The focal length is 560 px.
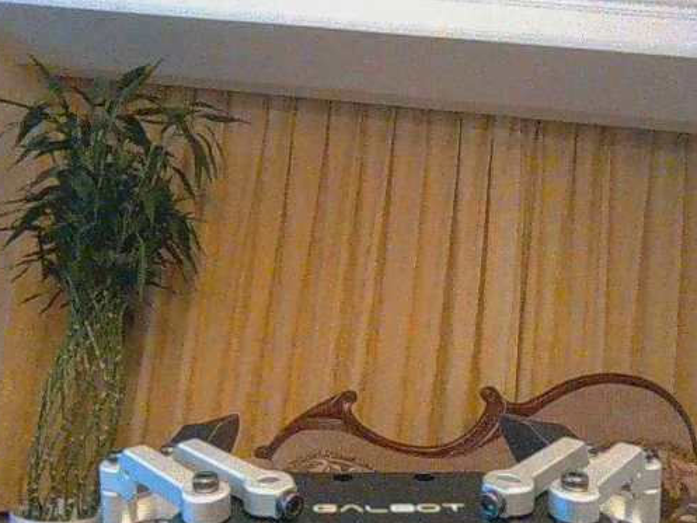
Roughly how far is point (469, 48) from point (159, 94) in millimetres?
1623

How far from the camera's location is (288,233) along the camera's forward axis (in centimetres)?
286.4

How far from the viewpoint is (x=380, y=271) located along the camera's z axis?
281.3 cm

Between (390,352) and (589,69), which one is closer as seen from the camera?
(589,69)

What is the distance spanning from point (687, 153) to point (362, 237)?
1.736m

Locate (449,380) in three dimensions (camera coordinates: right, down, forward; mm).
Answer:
(491, 582, 2670)

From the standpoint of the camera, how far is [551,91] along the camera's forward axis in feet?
8.271

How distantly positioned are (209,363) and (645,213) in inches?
92.38

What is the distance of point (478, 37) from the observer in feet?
7.020

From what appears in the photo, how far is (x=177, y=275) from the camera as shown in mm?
2833

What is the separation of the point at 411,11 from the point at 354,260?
1171mm

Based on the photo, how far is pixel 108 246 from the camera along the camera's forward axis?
2.101 metres

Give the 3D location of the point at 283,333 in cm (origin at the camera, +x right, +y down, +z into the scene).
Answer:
(-32.6, 36.2, 277.3)

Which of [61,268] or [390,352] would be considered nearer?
[61,268]

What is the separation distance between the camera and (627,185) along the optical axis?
9.407 feet

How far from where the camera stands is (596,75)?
7.584 ft

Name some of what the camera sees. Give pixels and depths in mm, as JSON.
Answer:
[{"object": "potted plant", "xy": [89, 334], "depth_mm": 2080}]
